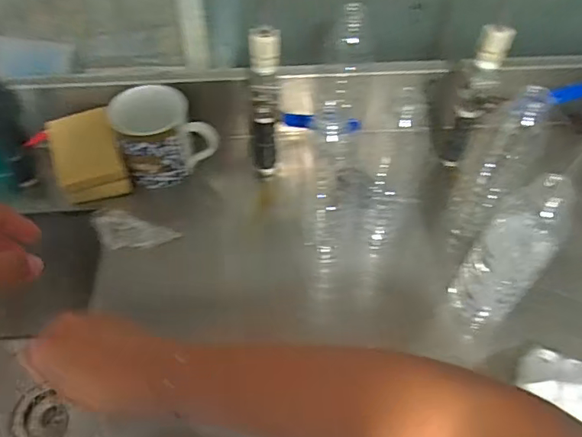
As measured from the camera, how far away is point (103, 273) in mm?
597

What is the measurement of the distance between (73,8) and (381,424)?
0.672m

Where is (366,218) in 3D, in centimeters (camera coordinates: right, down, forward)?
(9.5, 0.0, 65.0)

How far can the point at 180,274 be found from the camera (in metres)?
0.644

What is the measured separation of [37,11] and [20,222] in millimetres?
481

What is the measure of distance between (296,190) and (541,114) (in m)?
0.315

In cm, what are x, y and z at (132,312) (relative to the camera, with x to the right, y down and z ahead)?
(-18.8, 11.2, 60.6)

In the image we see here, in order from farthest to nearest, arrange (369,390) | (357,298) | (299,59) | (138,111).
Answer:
(299,59) → (357,298) → (138,111) → (369,390)

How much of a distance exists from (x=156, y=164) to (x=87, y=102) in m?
0.151

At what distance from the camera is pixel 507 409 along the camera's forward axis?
25.9 cm

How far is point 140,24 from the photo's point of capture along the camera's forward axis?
71.5cm

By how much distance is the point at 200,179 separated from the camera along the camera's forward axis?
0.667 meters

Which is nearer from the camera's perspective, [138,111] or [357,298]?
[138,111]

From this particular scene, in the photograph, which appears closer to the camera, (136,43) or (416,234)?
(416,234)

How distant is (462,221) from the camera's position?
635 mm

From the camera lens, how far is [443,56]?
72.6 cm

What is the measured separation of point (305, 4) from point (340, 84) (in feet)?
0.684

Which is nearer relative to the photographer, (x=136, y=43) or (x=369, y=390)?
(x=369, y=390)

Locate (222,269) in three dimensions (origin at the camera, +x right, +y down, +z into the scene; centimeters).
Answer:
(-8.9, 6.6, 66.7)

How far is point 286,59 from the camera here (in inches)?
31.09

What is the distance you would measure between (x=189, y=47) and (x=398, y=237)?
14.98 inches

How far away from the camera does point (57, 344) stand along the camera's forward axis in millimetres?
370

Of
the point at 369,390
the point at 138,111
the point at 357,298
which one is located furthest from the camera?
the point at 357,298
